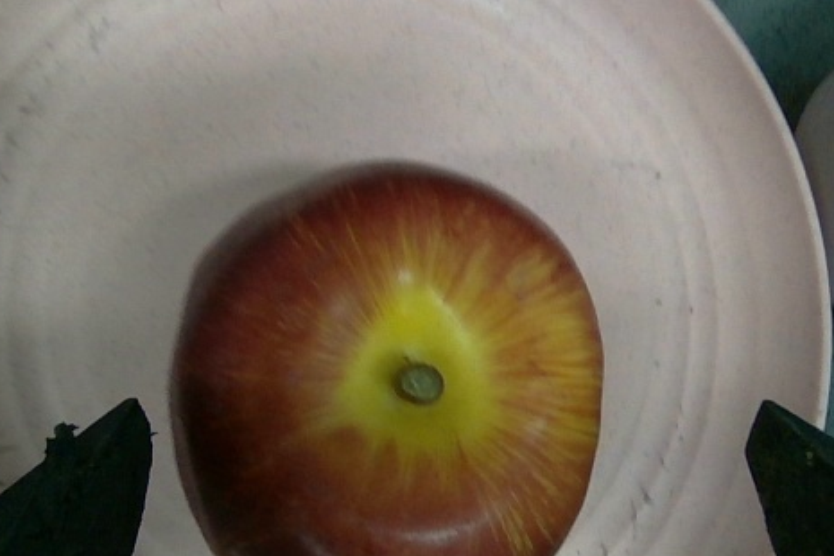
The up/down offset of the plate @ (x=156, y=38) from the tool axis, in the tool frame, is 0.035 m up.
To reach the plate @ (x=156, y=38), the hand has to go left.
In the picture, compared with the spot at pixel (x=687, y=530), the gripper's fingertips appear higher.
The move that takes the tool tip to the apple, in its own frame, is 0.008 m left, 0.007 m up and 0.006 m forward.
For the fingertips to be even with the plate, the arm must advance 0.101 m.
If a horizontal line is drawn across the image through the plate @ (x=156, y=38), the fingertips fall below it.
